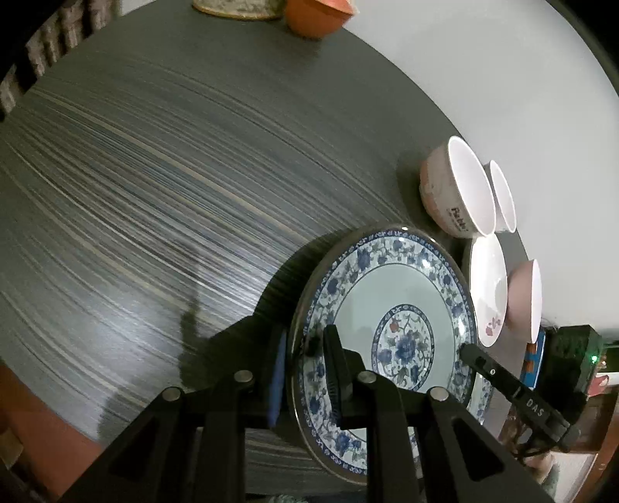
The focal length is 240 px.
- Compare point (206,105) with point (410,89): which one is closer to the camera?
= point (206,105)
- Compare point (312,137) with point (222,169): which one is closer to the camera?
= point (222,169)
- Compare point (297,105) with point (212,137): which one is closer to the camera?
= point (212,137)
- Could you estimate how far point (444,239) is from the camera? Answer in millimeters. Roughly is fine. Number only.
= 263
- Give me the direct distance from point (222,169) to point (444,239). Answer in millimeters. Roughly is fine. Number only.
= 259
